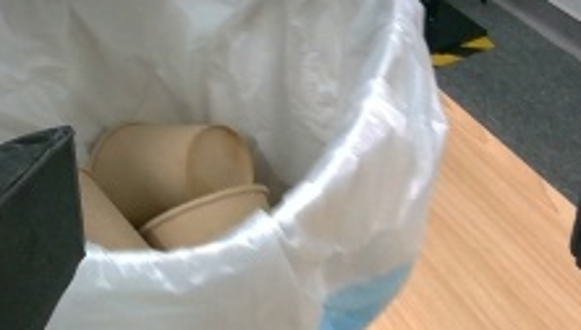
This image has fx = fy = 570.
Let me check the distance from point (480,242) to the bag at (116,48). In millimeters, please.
298

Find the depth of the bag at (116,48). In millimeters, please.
317

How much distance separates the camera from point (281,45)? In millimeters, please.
301

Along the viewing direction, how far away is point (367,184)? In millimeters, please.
183

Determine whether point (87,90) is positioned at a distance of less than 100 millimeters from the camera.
No.

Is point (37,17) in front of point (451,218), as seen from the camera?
Yes.

